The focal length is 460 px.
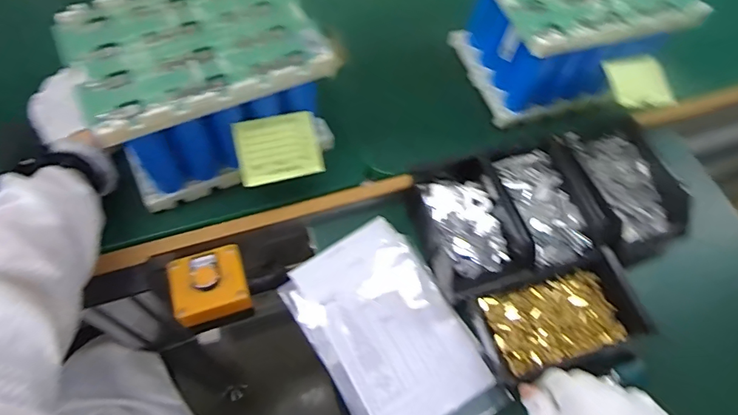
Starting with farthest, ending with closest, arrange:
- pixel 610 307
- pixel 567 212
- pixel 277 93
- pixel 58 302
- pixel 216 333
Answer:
pixel 216 333, pixel 567 212, pixel 610 307, pixel 277 93, pixel 58 302

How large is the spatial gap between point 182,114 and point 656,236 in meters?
0.579

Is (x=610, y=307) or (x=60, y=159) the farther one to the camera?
(x=610, y=307)

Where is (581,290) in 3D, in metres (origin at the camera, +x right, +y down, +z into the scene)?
(0.254, 0.099, 0.553)

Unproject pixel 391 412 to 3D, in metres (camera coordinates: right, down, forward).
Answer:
(0.025, 0.227, 0.510)

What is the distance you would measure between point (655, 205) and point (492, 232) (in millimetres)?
217

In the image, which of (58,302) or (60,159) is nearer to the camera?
(58,302)

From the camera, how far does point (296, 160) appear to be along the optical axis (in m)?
0.533

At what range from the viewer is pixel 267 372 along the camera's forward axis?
124.1cm

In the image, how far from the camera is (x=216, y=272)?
20.69 inches

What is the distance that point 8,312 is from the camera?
0.316 m

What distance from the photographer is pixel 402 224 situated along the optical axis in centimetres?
61.2

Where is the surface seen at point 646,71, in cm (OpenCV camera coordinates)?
(37.0, -18.2, 61.8)

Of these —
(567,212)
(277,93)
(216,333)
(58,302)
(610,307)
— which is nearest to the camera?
(58,302)

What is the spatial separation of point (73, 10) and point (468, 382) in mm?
594

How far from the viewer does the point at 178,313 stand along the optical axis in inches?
19.90

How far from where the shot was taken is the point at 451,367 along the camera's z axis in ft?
1.767

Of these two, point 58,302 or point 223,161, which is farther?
point 223,161

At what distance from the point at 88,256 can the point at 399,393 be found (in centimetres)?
35.2

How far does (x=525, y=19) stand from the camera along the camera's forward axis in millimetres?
568

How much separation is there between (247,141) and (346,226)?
0.586 ft

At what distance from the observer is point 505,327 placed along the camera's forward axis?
524 mm

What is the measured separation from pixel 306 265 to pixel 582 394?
1.093ft
